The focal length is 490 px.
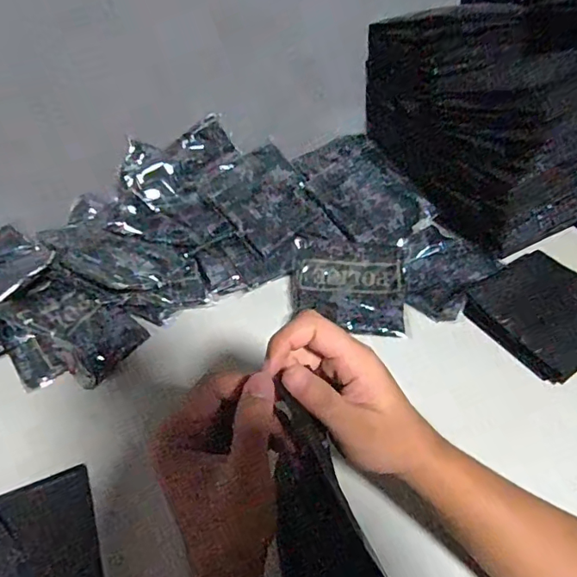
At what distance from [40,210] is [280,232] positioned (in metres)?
0.295

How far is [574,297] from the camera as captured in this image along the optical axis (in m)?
0.522

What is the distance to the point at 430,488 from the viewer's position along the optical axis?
31.6 cm

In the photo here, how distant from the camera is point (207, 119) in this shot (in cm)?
62.6

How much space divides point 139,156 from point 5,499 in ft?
1.268

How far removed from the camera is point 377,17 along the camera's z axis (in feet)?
2.067

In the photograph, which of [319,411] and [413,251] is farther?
[413,251]

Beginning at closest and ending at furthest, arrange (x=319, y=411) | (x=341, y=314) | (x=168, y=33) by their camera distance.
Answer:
(x=319, y=411) → (x=341, y=314) → (x=168, y=33)

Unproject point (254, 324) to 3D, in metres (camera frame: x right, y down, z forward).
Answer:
(-0.037, 0.044, 0.568)

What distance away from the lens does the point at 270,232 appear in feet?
1.964

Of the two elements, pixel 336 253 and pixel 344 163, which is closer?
pixel 336 253

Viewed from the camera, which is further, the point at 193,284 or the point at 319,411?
the point at 193,284

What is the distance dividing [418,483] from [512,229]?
14.05 inches

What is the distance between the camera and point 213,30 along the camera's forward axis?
606 mm

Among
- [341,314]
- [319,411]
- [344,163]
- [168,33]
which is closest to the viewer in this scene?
[319,411]

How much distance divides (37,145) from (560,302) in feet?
2.069

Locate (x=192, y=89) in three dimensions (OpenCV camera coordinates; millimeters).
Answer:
(-115, -245, 636)

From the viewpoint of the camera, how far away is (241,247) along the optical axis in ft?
1.944

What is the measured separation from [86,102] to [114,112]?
3.1 cm

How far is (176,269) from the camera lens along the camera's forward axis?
58.9 centimetres

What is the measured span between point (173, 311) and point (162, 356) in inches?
2.56

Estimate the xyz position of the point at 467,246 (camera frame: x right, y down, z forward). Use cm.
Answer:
(22.6, -5.0, 59.7)

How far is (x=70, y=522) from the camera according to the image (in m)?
0.422
